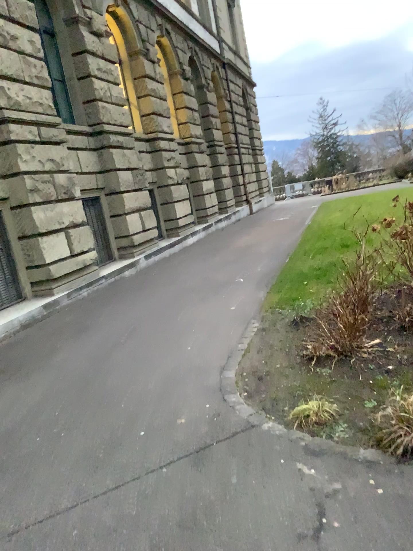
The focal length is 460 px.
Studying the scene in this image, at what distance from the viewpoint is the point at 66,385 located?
420cm

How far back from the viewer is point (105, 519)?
2309mm

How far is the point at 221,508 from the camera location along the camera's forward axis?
2.23 metres

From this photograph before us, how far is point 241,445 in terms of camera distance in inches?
108

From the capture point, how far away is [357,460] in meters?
2.41

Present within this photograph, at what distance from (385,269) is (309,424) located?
1989mm

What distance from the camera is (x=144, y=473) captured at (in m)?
2.63

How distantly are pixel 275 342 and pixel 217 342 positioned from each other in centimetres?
65

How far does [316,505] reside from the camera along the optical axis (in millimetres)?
2137

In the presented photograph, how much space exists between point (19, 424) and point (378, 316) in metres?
3.04

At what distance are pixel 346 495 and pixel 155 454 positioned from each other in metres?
1.17

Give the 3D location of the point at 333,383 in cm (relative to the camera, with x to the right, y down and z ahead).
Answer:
(92, 82, 331)

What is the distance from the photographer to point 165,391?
372cm

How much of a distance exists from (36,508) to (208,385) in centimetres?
159

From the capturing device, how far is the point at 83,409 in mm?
3652

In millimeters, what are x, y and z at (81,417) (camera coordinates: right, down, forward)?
(-948, 1134, 3508)

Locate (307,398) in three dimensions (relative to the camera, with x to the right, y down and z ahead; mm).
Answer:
(707, 891, 3170)
